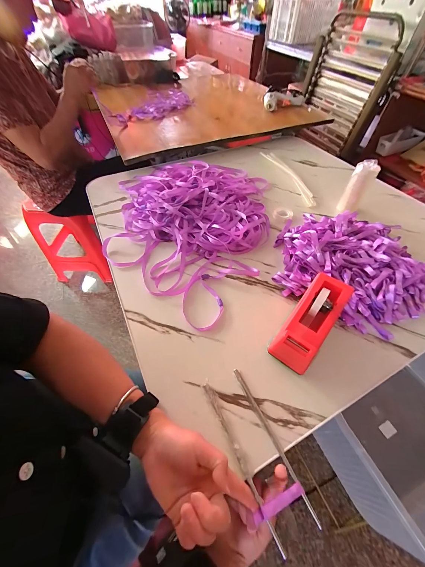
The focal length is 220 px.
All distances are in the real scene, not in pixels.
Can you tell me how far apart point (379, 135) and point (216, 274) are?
1651 mm

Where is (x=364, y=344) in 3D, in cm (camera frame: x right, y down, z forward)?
(25.0, 10.0, 36.0)

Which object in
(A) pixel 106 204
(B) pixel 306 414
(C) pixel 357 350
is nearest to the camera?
(B) pixel 306 414

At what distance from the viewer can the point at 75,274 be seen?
1366 mm

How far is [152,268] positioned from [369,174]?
530mm

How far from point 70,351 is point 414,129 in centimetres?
205.9

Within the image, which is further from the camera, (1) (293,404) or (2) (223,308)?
(2) (223,308)

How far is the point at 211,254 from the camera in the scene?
0.479m

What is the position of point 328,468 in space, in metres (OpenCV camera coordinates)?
(0.444, 0.706, 0.836)

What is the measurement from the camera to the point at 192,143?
74.2 centimetres

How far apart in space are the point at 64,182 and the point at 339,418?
44.82 inches

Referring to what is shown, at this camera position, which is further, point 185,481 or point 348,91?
point 348,91

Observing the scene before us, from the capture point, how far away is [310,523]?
0.747 meters

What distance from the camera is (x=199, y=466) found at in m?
0.239

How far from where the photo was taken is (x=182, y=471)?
239 millimetres

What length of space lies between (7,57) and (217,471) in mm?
1175

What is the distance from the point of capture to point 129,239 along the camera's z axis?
19.31 inches

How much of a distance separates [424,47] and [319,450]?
194.9 cm

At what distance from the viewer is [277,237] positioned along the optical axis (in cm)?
50.2

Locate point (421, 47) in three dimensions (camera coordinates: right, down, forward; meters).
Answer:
(1.038, -1.170, 1.087)

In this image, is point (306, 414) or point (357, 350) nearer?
point (306, 414)

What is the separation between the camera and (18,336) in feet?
0.807

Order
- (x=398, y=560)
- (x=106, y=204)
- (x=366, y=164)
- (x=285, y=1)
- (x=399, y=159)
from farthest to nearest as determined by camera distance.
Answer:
(x=285, y=1), (x=399, y=159), (x=398, y=560), (x=106, y=204), (x=366, y=164)
